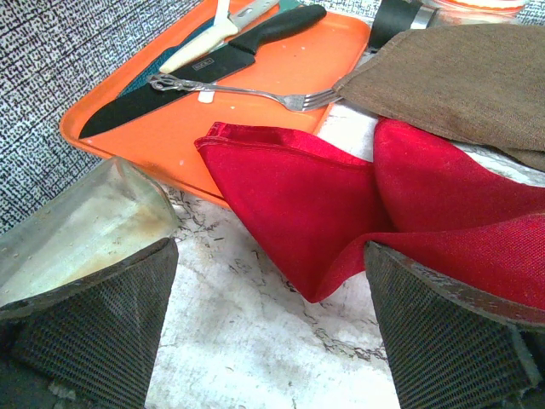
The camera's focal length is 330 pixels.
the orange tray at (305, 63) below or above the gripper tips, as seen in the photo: above
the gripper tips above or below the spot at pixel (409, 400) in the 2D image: above
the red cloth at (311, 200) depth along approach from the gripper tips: 7.8 centimeters
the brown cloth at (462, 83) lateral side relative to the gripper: right
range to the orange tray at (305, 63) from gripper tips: 28.2 centimeters
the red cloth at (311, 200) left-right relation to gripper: right
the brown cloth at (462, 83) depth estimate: 26.7 centimeters
